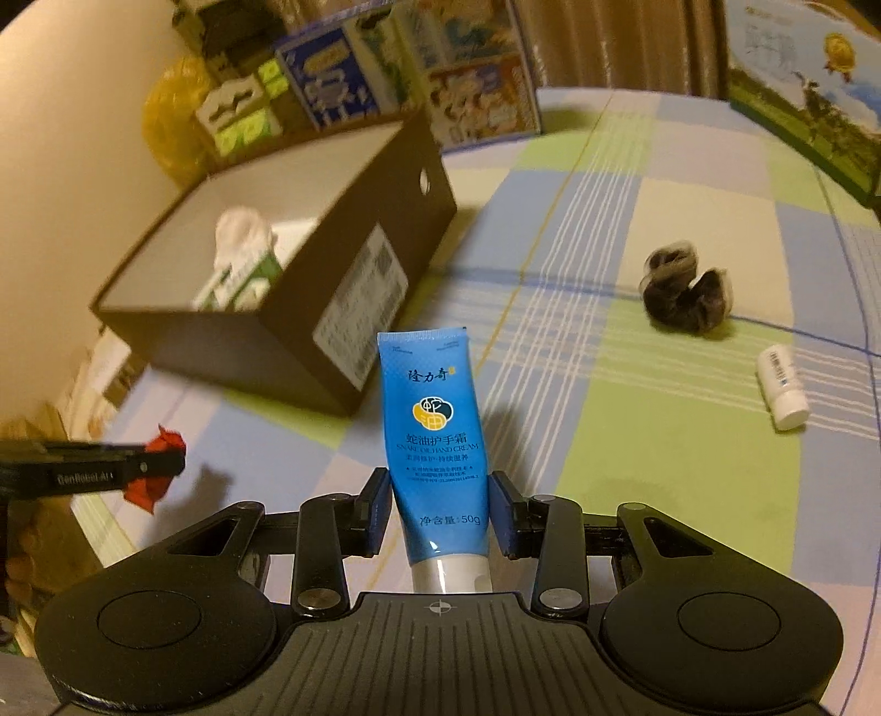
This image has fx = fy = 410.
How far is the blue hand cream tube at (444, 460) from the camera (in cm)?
13.0
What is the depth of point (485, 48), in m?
0.347
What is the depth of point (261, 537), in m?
0.082
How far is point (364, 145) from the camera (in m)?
0.355
